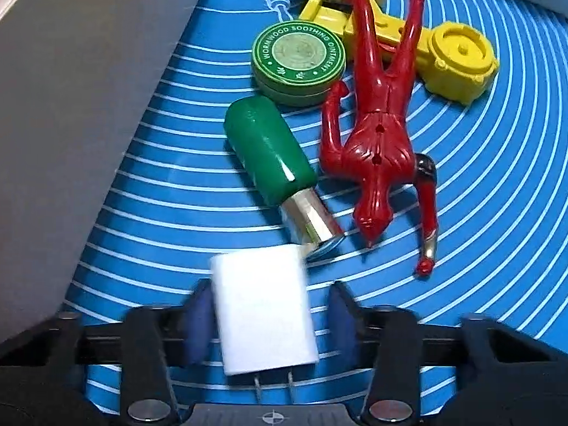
**Coming at the green bottle at (x=262, y=140) from the same side as the yellow toy at (x=456, y=65): is that the right or left in the camera image?**
right

**Moving the yellow toy at (x=456, y=65) only sideways to close the gap with the green bottle at (x=262, y=140), does it go right or left?**
left

